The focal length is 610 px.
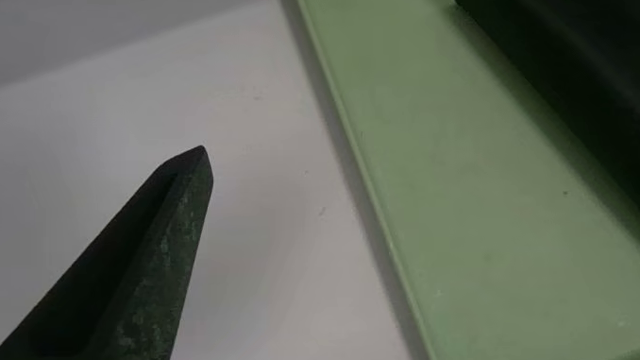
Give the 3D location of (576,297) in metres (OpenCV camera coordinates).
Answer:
(0.118, 0.054, 0.267)

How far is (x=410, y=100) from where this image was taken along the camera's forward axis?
0.940 feet

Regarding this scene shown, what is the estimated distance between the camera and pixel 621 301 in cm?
26.6

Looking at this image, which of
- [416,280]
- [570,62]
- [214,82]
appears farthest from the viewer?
[214,82]

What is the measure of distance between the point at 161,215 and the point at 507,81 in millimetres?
224

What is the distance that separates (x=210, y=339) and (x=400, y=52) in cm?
15.8

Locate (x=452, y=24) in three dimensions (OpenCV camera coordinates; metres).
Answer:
(0.065, -0.076, 0.292)

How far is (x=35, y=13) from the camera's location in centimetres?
30.4

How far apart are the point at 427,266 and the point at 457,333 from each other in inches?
1.27

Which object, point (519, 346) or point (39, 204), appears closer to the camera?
point (519, 346)

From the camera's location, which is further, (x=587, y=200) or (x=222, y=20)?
(x=222, y=20)

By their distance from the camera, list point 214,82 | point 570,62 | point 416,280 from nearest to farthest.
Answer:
point 570,62
point 416,280
point 214,82

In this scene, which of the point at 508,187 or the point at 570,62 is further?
the point at 508,187

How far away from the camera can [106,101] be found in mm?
295

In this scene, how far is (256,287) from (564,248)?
0.467 ft

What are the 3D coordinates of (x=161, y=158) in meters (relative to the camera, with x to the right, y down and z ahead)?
(-0.071, -0.010, 0.289)

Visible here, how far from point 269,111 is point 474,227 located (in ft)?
0.359

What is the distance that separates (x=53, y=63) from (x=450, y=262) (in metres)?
0.207

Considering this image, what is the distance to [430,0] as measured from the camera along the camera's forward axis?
0.295m

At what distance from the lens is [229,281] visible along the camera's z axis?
0.278m

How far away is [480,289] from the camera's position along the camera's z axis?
27.0cm

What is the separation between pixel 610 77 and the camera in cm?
24.6

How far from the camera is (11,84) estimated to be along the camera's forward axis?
299 mm
